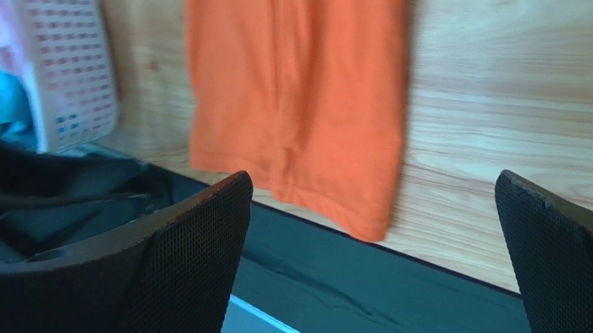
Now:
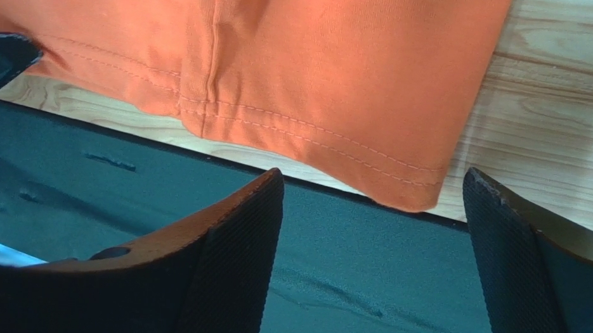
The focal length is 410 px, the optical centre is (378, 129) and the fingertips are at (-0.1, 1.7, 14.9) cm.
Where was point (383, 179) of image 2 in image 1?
[357, 225]
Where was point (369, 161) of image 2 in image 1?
[352, 216]
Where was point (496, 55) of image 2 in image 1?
[405, 164]
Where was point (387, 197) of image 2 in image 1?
[358, 234]
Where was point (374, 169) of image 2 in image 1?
[355, 221]
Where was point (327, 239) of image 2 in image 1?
[341, 263]
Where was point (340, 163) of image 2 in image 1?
[339, 216]
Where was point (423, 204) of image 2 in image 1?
[375, 238]
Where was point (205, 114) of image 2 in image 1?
[282, 189]
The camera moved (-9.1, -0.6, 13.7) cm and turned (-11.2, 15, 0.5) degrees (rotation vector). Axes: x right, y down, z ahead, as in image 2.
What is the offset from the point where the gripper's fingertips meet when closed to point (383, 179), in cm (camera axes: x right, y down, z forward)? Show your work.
Same point in image 1: (357, 225)
Lens distortion: small
Without the rotation = (357, 225) rotated by (11.2, -15, -0.5) degrees = (248, 146)
Shift in x = 248 - 383 = -135 px
Pixels from centre = 248 - 378 = -130 px
Depth = (focal length * move right - pixels from centre * move ahead) / shift = (410 * (-9.1) - (-130) * 13.7) / (-135) = (-3731 - (-1781)) / (-135) = -1950 / (-135) = 14.4 cm
Right of the camera = (x - centre x) * depth / focal length = (383 - 378) * 14.4 / 410 = 0.2 cm
Down from the camera = (y - centre y) * depth / focal length = (179 - 129) * 14.4 / 410 = 1.8 cm
From the fingertips = (right, down, depth) - fingertips = (0.2, 1.8, 14.4) - (-0.1, 1.7, 14.9) = (0.3, 0.1, -0.5) cm
If I closed now, would that point be between the fingertips? yes
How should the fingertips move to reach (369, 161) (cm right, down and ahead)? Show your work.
Same point in image 1: (352, 216)
Lens distortion: small
Without the rotation = (352, 216) rotated by (11.2, -15, -0.5) degrees = (242, 137)
Shift in x = 242 - 369 = -127 px
Pixels from centre = 242 - 378 = -136 px
Depth = (focal length * move right - pixels from centre * move ahead) / shift = (410 * (-9.1) - (-136) * 13.7) / (-127) = (-3731 - (-1863.2)) / (-127) = -1867.8 / (-127) = 14.7 cm
Right of the camera = (x - centre x) * depth / focal length = (369 - 378) * 14.7 / 410 = -0.3 cm
Down from the camera = (y - centre y) * depth / focal length = (161 - 129) * 14.7 / 410 = 1.1 cm
From the fingertips = (right, down, depth) - fingertips = (-0.3, 1.1, 14.7) - (-0.1, 1.7, 14.9) = (-0.2, -0.6, -0.2) cm
If I closed now, would that point be between the fingertips? yes
